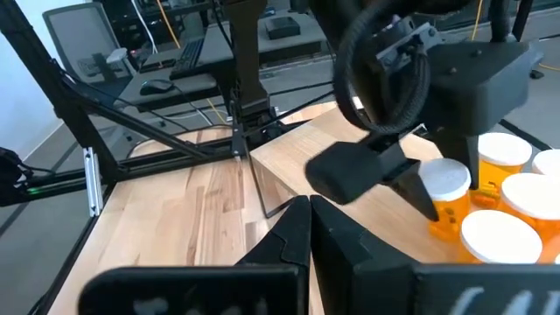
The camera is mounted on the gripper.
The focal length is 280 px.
What's the spatial distance between the spot at (77, 57) and the spot at (249, 229), in cm? Leave out the unit.
252.9
Camera-to-spot at (442, 164) range, in cm? Leave out the unit.
25.7
From the camera's point of view, which is nearer: the spot at (77, 57) or the spot at (256, 164)?
spot at (256, 164)
Where along the depth axis is the spot at (522, 212), counting from the camera, in cm? Leave out the unit.
21.0
Can you tell how much farther the camera is from the spot at (249, 229) than from the spot at (491, 262), in cm? Leave out the unit.
32.2
Give the depth of the spot at (502, 161) relative to the camera. Give it in cm. Leave out the unit.
25.2
I'd like to know the distance between the spot at (442, 164) and the spot at (522, 212). Give it in cm. Leave out the unit.
6.8
Based on this photo, what's the distance between the spot at (256, 164) and the spot at (491, 262), in cm? Leave out the unit.
31.1
